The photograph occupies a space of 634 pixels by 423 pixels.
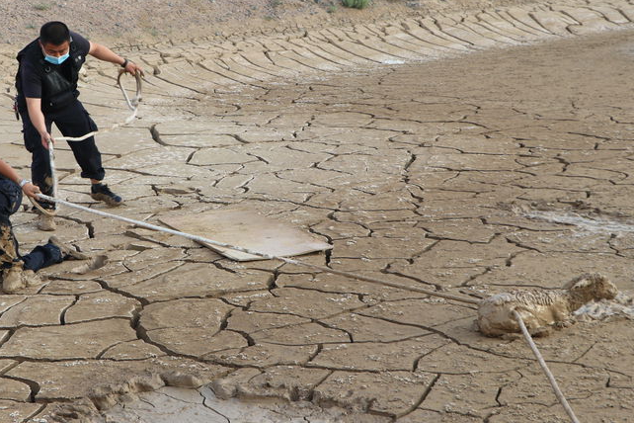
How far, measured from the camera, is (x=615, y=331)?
3789 millimetres

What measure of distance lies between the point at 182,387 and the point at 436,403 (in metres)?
0.96

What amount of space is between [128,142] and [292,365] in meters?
4.37

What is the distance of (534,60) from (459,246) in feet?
21.0

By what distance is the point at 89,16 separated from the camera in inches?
437

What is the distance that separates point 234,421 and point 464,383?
84 centimetres

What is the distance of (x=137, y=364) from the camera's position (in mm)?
3668

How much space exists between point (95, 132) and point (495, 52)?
23.2ft

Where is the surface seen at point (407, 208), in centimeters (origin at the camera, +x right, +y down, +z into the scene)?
(53, -2, 558)

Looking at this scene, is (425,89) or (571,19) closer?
(425,89)

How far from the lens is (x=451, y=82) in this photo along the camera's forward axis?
9.62m

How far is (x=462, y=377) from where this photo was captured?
11.4ft

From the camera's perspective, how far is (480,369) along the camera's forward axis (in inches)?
138

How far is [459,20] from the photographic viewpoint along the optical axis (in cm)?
1274

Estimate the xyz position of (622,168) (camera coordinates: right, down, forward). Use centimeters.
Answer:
(198, -28, 621)

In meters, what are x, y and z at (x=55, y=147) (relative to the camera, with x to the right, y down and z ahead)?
(-2.07, -0.50, 7.29)

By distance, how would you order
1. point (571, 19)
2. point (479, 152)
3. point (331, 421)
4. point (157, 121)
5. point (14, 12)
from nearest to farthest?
point (331, 421)
point (479, 152)
point (157, 121)
point (14, 12)
point (571, 19)

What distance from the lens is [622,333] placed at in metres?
3.77

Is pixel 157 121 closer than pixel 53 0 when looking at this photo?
Yes

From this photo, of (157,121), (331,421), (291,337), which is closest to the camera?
(331,421)

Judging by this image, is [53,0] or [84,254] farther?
[53,0]

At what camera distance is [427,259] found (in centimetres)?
468

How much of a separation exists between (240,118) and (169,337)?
471cm
